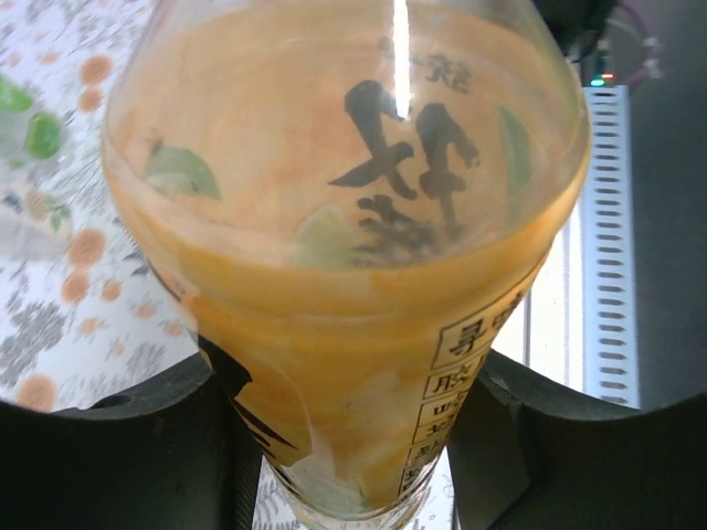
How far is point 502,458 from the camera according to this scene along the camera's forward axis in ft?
0.257

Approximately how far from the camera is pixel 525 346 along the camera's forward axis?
0.351m

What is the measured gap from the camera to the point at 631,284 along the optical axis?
0.353m

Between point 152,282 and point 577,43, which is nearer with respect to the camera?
point 577,43

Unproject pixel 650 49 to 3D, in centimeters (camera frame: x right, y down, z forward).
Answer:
(28.7, -20.7, 40.9)

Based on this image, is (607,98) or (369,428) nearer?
(369,428)

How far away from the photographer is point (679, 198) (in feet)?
1.203

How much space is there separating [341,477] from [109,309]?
378 mm

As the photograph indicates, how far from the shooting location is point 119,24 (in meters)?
0.504

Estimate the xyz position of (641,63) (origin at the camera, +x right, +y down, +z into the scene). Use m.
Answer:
(0.277, -0.192, 0.406)

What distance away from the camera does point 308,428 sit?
3.35 inches

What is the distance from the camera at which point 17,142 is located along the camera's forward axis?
1.322 feet

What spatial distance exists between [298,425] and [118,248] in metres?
0.405

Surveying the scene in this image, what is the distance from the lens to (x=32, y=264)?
43.2 centimetres

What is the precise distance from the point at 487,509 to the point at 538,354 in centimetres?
28.6

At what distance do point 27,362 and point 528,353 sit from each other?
1.488ft

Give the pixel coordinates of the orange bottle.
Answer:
[344, 199]

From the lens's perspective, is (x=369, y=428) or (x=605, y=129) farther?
(x=605, y=129)
